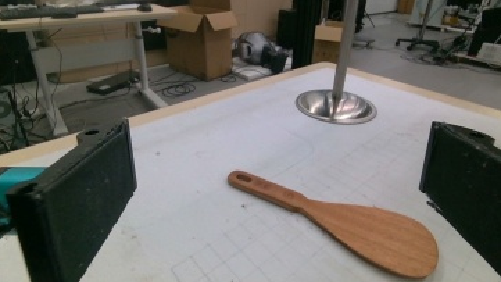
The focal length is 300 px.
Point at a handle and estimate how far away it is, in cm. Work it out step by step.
Location: (289, 199)
Edge pixels: (229, 174), (303, 205)
Apparent span = sqrt((303 - 229)^2 + (205 - 174)^2) = 80 px
Physical span ≈ 9.8 cm
Depth = focal length * physical span / apparent span = 300 * 9.8 / 80 = 36.8 cm
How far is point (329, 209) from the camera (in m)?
0.33
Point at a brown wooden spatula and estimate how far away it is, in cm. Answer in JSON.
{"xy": [380, 234], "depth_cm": 29.5}
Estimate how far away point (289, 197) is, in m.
0.34
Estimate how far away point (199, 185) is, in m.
0.37
